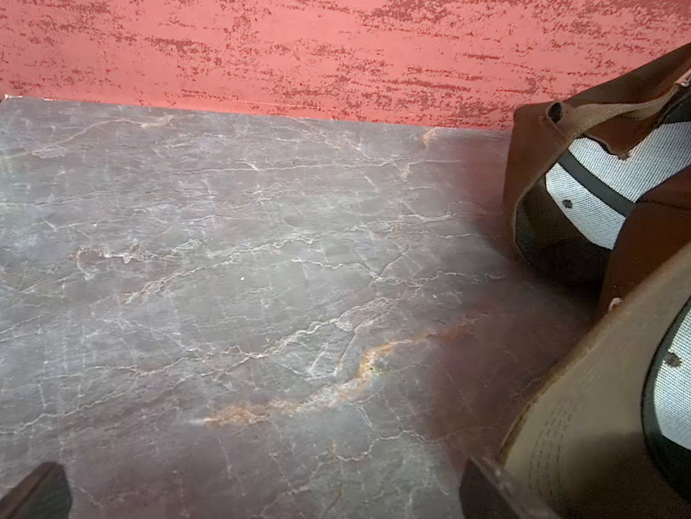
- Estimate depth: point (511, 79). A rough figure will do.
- 18 in.
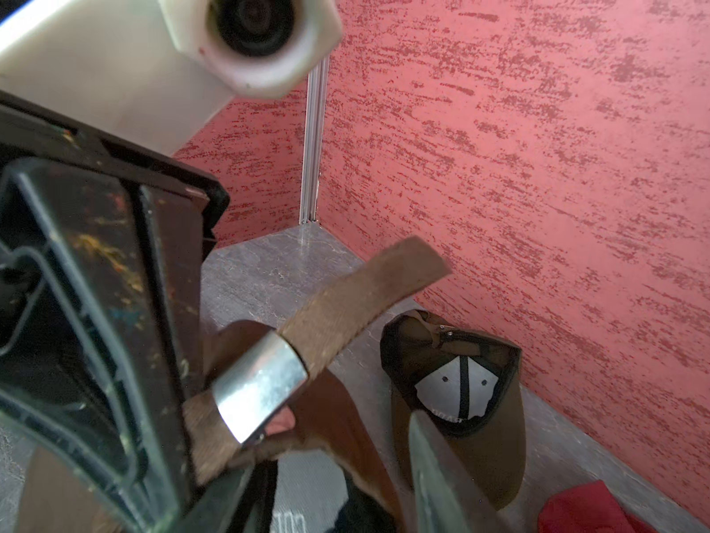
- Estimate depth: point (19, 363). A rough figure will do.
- 3 in.
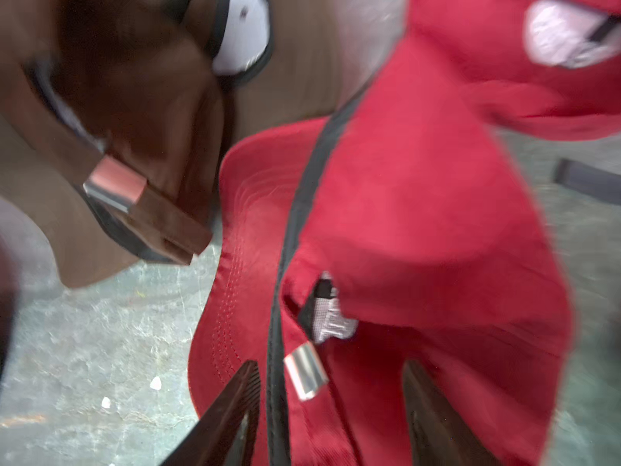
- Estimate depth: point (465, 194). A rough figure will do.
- 4 in.
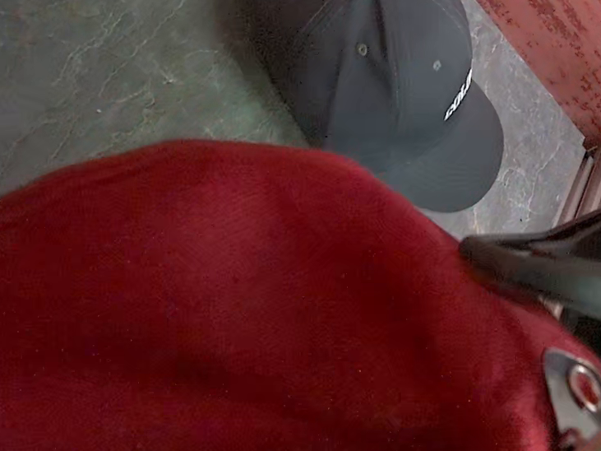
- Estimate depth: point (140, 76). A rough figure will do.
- 16 in.
